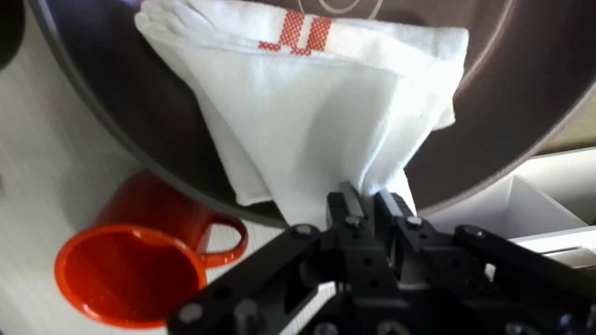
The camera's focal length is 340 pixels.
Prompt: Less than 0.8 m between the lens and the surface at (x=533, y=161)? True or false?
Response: False

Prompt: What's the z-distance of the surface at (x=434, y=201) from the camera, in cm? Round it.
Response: Depth: 19 cm.

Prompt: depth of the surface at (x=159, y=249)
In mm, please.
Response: 288 mm.

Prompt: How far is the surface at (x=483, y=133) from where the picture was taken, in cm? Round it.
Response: Estimated at 20 cm.

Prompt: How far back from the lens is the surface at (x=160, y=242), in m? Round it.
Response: It's 0.29 m away.

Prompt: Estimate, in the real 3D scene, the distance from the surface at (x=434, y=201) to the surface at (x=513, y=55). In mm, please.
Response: About 104 mm.

